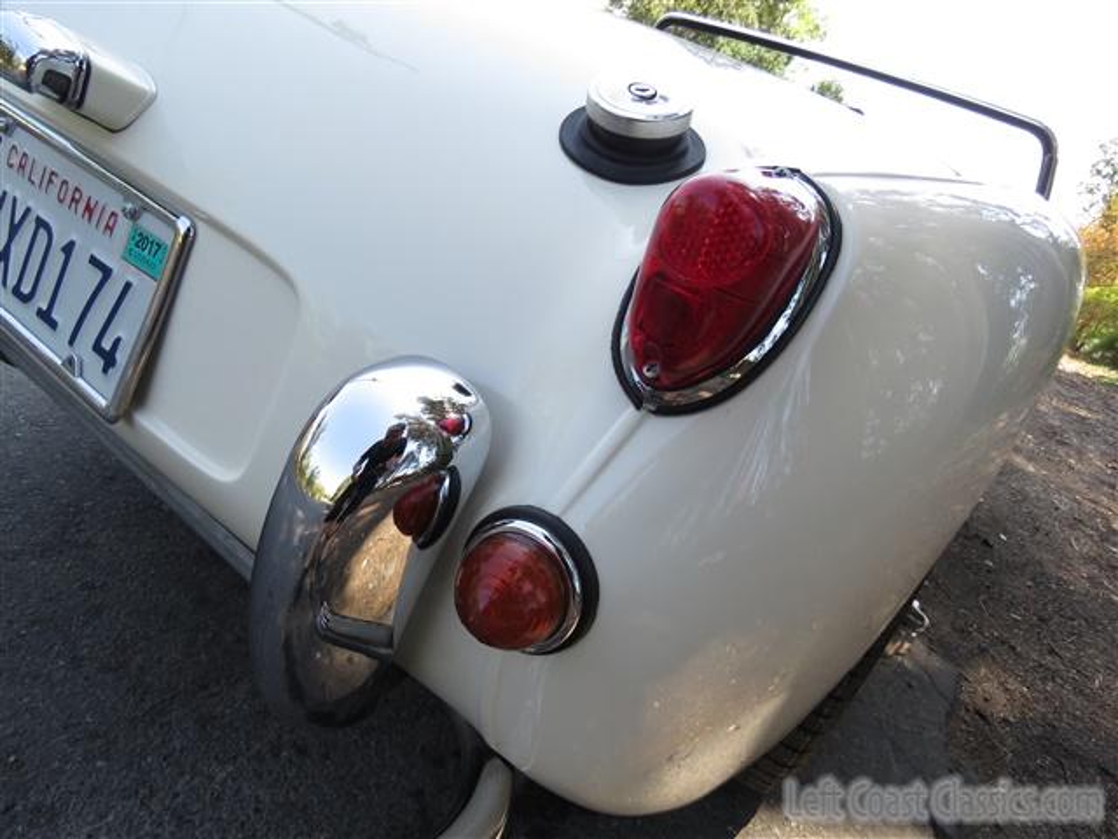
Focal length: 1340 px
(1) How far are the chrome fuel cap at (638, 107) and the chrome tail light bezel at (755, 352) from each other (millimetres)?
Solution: 188 millimetres
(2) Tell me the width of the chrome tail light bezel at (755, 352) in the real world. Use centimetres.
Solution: 10.2 centimetres
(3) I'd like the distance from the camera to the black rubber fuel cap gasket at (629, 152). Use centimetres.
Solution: 80.9 centimetres
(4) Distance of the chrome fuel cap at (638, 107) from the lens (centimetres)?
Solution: 80.1 centimetres
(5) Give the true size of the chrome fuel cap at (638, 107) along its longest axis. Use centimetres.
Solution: 6.3 centimetres
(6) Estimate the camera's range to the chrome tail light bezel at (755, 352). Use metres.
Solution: 0.704 metres
